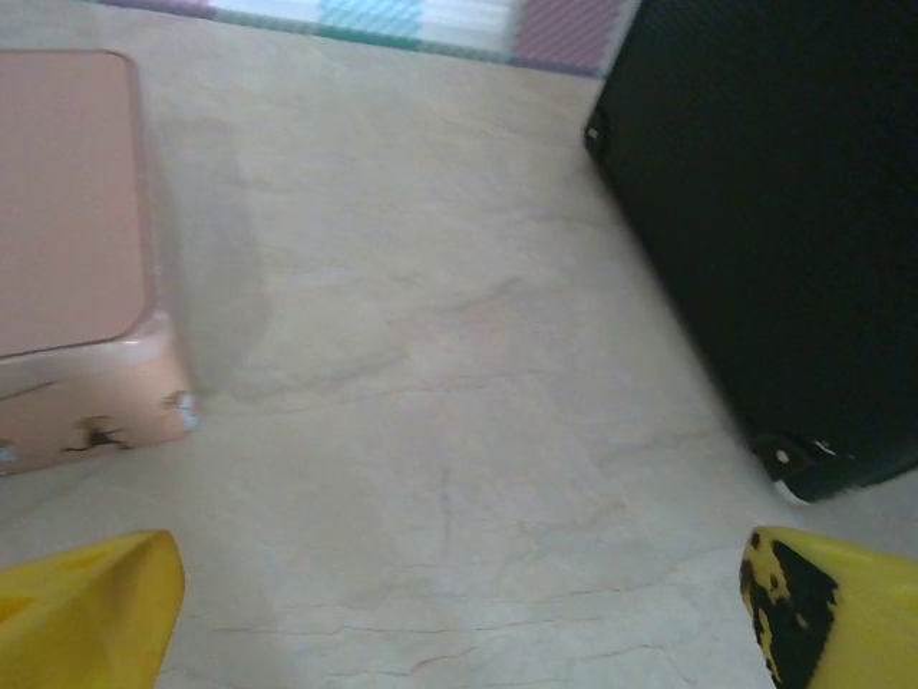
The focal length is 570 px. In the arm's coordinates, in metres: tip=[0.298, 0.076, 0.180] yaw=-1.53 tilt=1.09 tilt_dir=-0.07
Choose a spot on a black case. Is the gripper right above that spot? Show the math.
Black case: pixel (750, 135)
Where the gripper would land: (380, 671)
Offset right in the image ≈ 0.160 m
Offset up in the image ≈ 0.224 m
Image right, in the arm's axes = (cos(yaw), sin(yaw)) = (cos(-1.53), sin(-1.53)) = (0.041, -0.999)
Image up, in the arm's axes = (-sin(yaw), cos(yaw)) = (0.999, 0.041)
Move = offset right × image right + offset up × image up = 0.160 × (0.041, -0.999) + 0.224 × (0.999, 0.041) = (0.230, -0.151) m
New position = tip + move = (0.298, 0.076) + (0.230, -0.151) = (0.528, -0.075) m
Distance to move = √(0.230² + (-0.151)²) = 0.275 m
Lined up (within 0.02 m)? 0.275 ≥ 0.02, so no
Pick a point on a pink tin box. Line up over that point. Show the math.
Pink tin box: pixel (93, 381)
Where the gripper would land: (380, 671)
Offset right in the image ≈ -0.116 m
Offset up in the image ≈ 0.085 m
Image right, in the arm's axes = (cos(yaw), sin(yaw)) = (cos(-1.53), sin(-1.53)) = (0.041, -0.999)
Image up, in the arm's axes = (-sin(yaw), cos(yaw)) = (0.999, 0.041)
Move = offset right × image right + offset up × image up = -0.116 × (0.041, -0.999) + 0.085 × (0.999, 0.041) = (0.080, 0.119) m
New position = tip + move = (0.298, 0.076) + (0.080, 0.119) = (0.378, 0.195) m
Distance to move = √(0.080² + 0.119²) = 0.143 m
Already lined up (within 0.02 m)? 0.143 ≥ 0.02, so no
